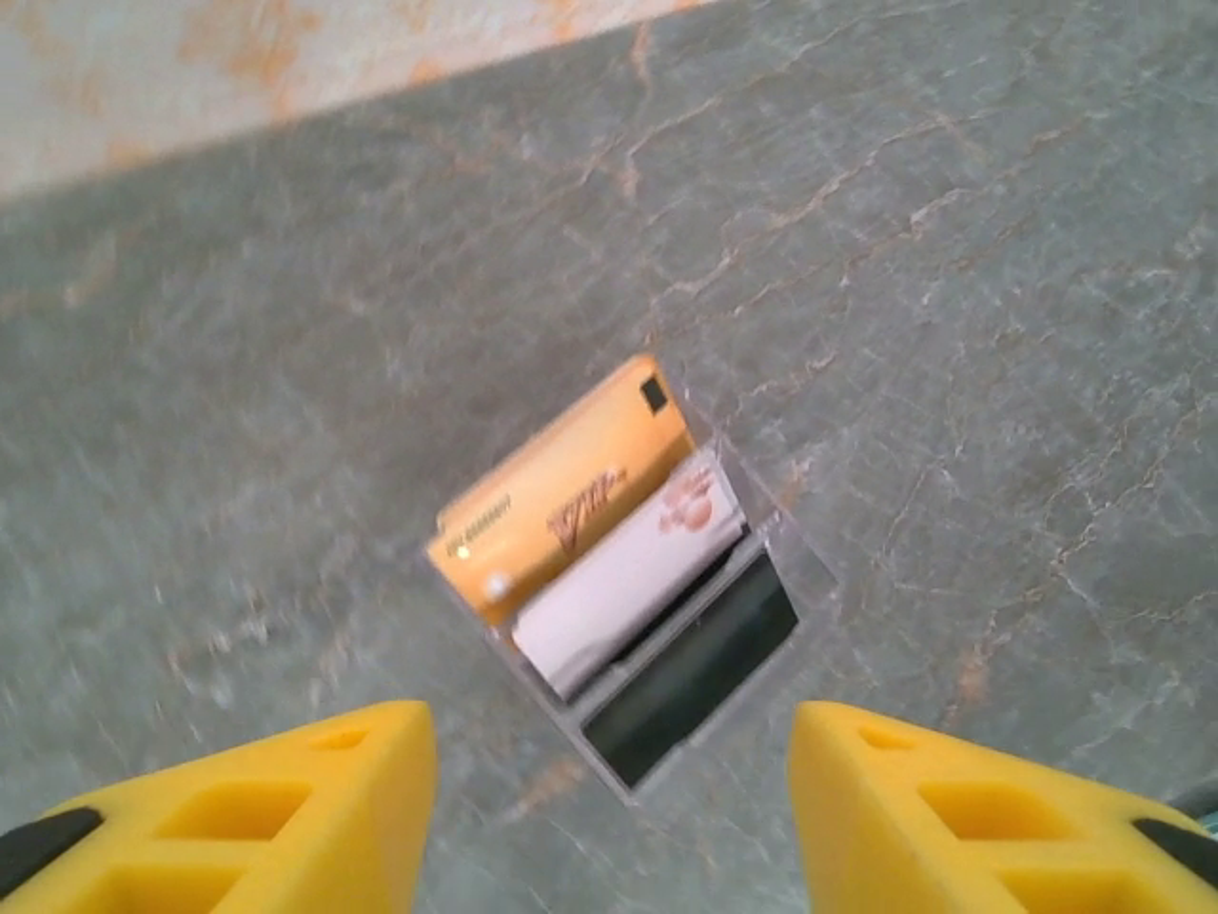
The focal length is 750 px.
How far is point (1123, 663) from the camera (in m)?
0.298
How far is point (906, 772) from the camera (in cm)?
7.1
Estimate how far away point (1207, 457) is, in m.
0.327
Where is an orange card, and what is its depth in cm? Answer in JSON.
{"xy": [562, 499], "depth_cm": 24.2}
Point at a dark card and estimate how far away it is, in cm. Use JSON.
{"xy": [695, 667], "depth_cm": 24.2}
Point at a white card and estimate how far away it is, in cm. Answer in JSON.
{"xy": [628, 581], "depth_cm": 24.5}
